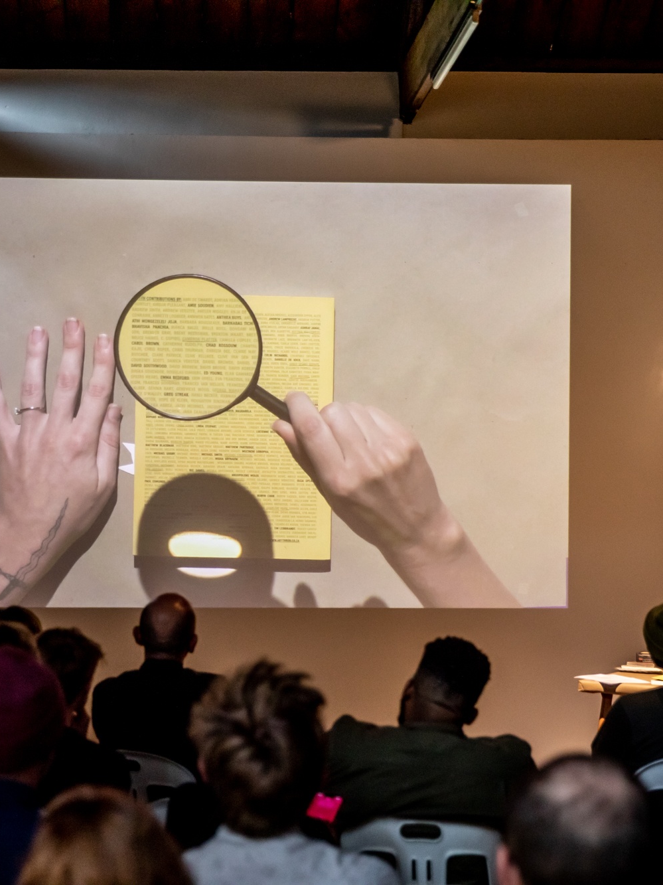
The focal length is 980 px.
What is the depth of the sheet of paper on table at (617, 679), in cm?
444.9
